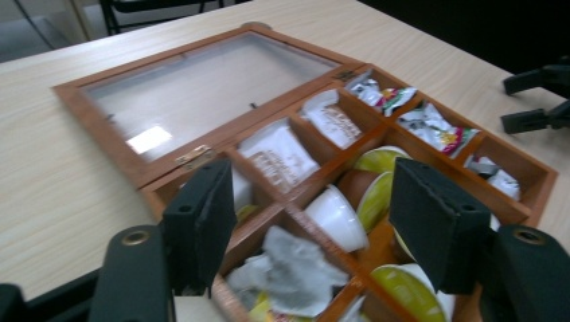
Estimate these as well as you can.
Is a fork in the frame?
no
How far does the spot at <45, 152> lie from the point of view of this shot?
It's 253 mm away.
